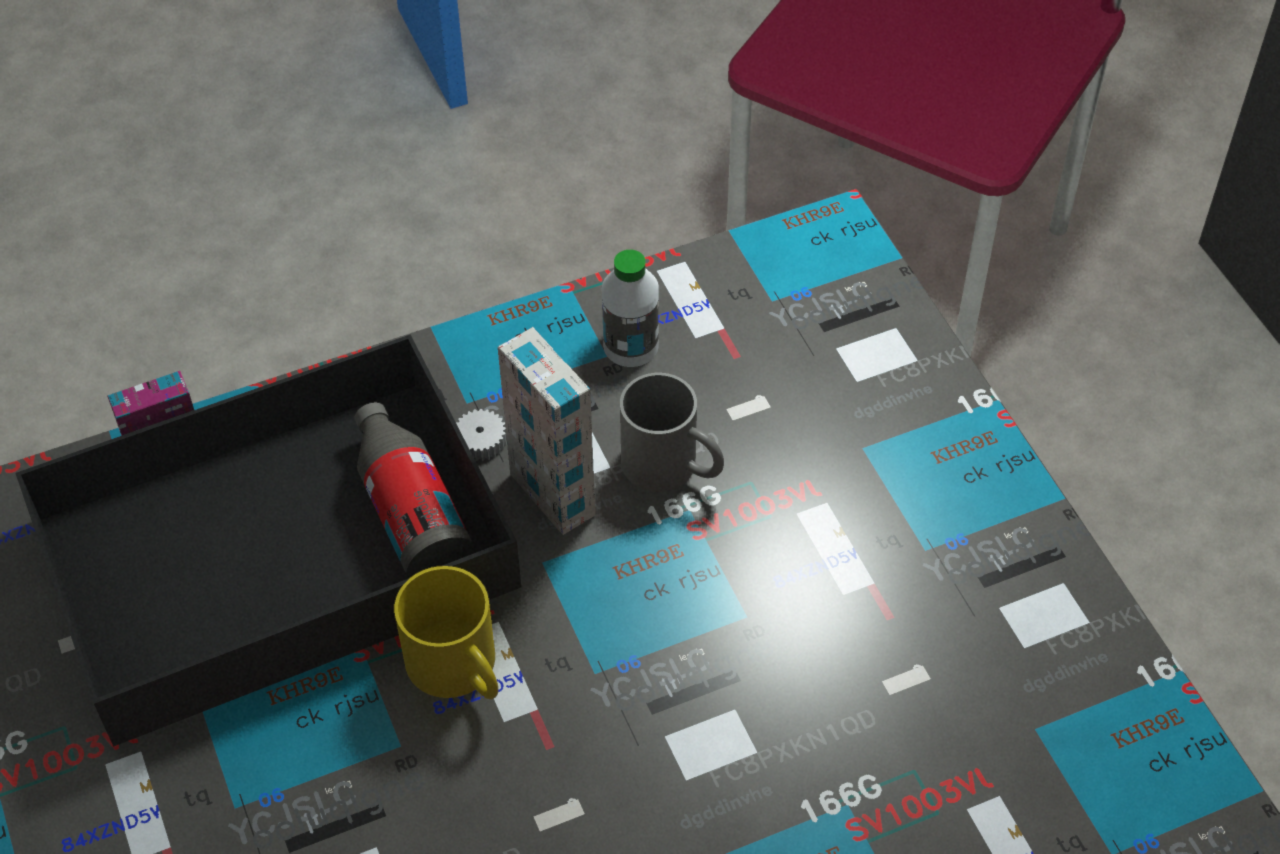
What's the distance from my viewpoint to pixel (106,459)? Use m. Round it. Answer in a sentence.

The camera sees pixel (106,459) at a depth of 1.8 metres.

how far is it the gear at (483,433) to the mug at (667,449)
Use m. Round it. Answer in a sentence.

Between the gear at (483,433) and the mug at (667,449), the distance is 0.2 metres.

Estimate the true distance between pixel (1134,239) and the bottle at (408,494). Use m. Round it. Answer in a sentence.

The vector from pixel (1134,239) to the bottle at (408,494) has a length of 1.7 metres.

Give the depth of pixel (177,539) relative to the camera. Use m. Round it. Answer in a sentence.

Pixel (177,539) lies at roughly 1.8 metres from the camera.

What is the distance between the camera and the bottle at (408,494)? Use m. Round it. Answer in a sentence.

The distance between the camera and the bottle at (408,494) comes out to 1.8 metres.

